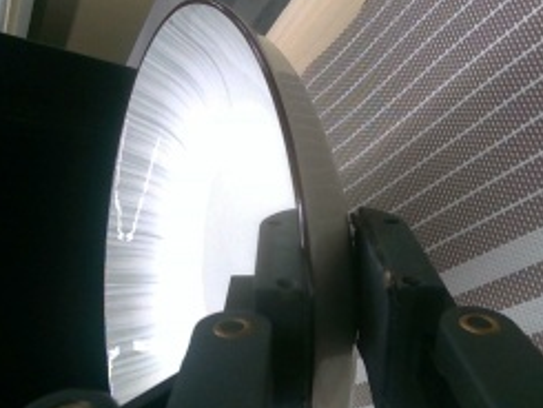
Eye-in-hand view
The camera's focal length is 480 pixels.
The distance from the camera to pixel column 486, row 69 is 20 centimetres.
The z-distance from the camera to pixel column 116, row 333 is 25 centimetres.
Between pixel column 114, row 344 and pixel column 264, row 296, the one that lies farther from the camera is pixel column 114, row 344.
Looking at pixel column 318, row 362 and pixel column 80, row 89, the camera sits closer to pixel column 318, row 362.
Pixel column 495, row 171 lies at roughly 19 centimetres from the camera.
